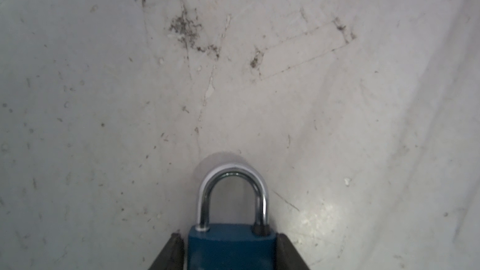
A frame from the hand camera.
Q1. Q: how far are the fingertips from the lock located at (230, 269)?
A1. 1.0 centimeters.

